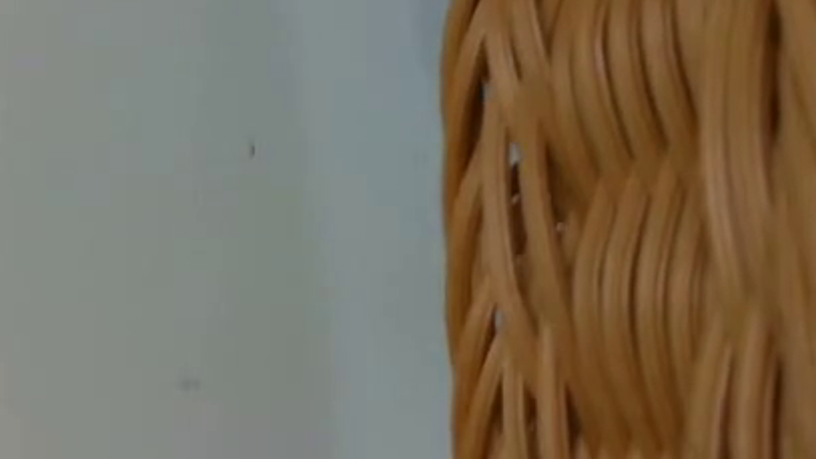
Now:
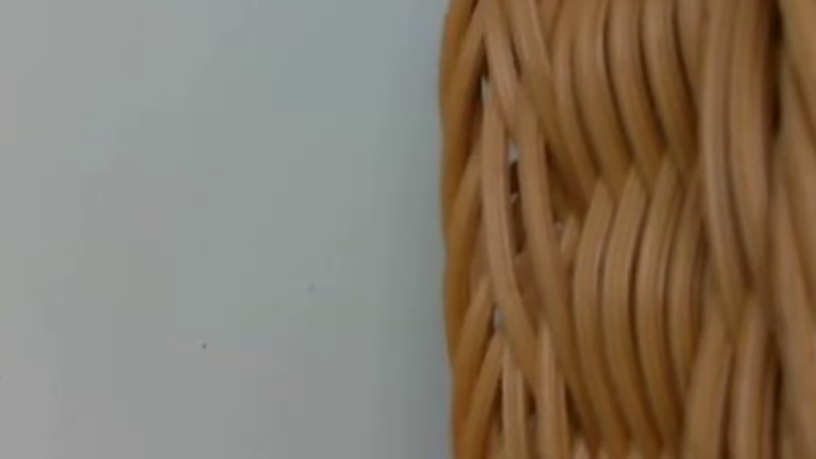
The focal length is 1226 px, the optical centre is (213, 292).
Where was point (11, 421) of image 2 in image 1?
out of view
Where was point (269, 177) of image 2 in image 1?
out of view
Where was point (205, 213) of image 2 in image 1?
out of view
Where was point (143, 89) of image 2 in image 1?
out of view
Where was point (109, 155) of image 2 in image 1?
out of view
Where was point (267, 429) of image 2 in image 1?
out of view
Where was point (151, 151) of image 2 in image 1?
out of view
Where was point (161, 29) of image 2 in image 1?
out of view
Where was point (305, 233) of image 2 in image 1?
out of view
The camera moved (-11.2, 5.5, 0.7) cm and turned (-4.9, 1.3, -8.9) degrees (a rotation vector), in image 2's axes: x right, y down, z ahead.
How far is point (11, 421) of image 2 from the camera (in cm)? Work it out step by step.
Same point in image 1: out of view, so can't triangulate
Depth by eye ≈ 25.5 cm
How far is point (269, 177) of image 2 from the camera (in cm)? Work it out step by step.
Same point in image 1: out of view, so can't triangulate
Depth by eye ≈ 28.9 cm
